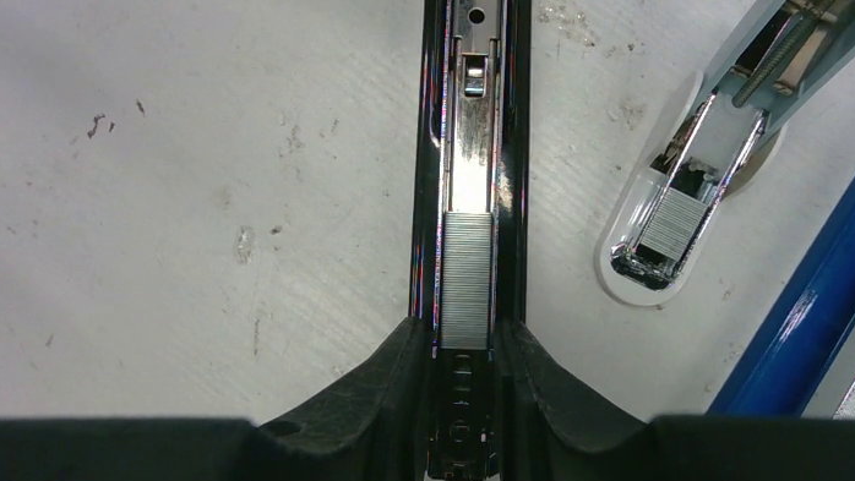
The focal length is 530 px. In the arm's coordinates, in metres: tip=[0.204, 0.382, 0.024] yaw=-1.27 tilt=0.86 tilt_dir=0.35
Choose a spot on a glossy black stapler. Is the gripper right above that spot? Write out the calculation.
Glossy black stapler: at (470, 179)
Going straight down, the gripper lands at: (461, 328)
Gap right in the picture ≈ 0.003 m
Gap up in the picture ≈ 0.041 m
Picture right, in the arm's axes = (cos(yaw), sin(yaw)) = (cos(-1.27), sin(-1.27)) = (0.296, -0.955)
Picture up, in the arm's axes = (-sin(yaw), cos(yaw)) = (0.955, 0.296)
Move = gap right × picture right + gap up × picture up = 0.003 × (0.296, -0.955) + 0.041 × (0.955, 0.296) = (0.040, 0.009) m
New position = tip + move = (0.204, 0.382) + (0.040, 0.009) = (0.244, 0.391) m
Distance to move = √(0.040² + 0.009²) = 0.041 m
Lined up (within 0.02 m)? 0.041 ≥ 0.02, so no
